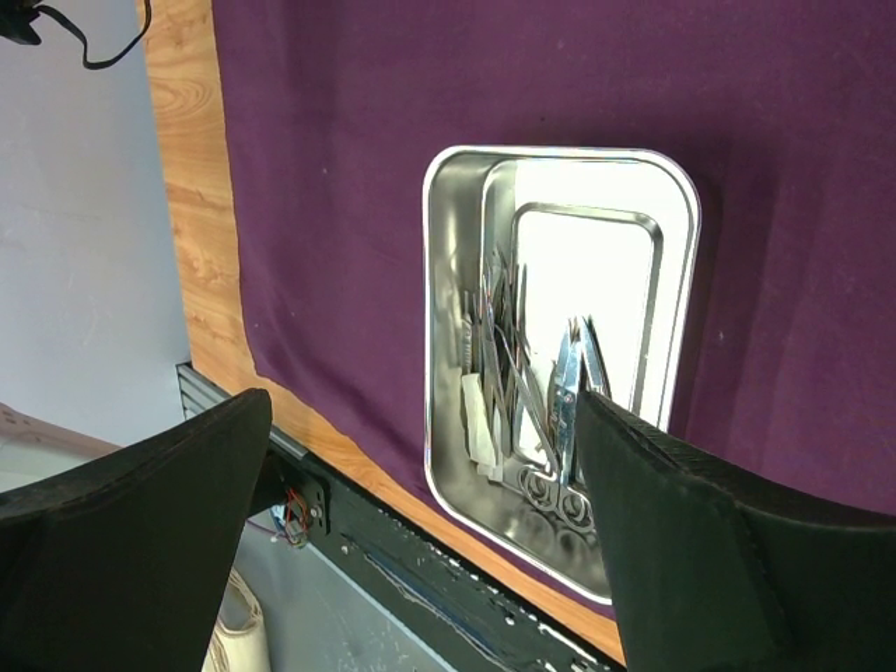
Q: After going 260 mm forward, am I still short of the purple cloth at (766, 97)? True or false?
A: false
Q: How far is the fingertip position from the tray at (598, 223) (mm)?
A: approx 187 mm
